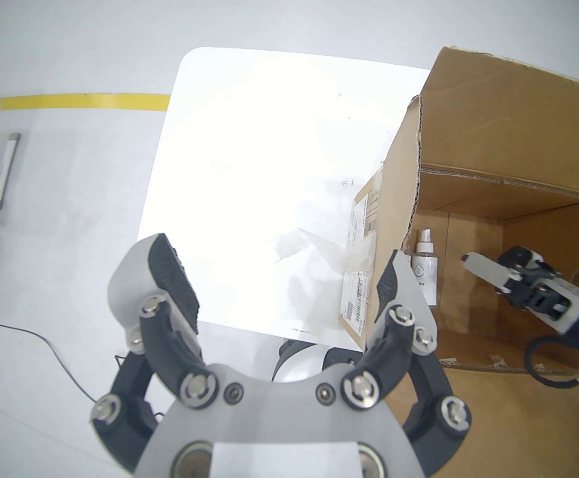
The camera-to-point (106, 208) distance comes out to 43.4 inches.
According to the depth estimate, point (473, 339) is 13.6 inches from the camera.
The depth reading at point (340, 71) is 17.4 inches.
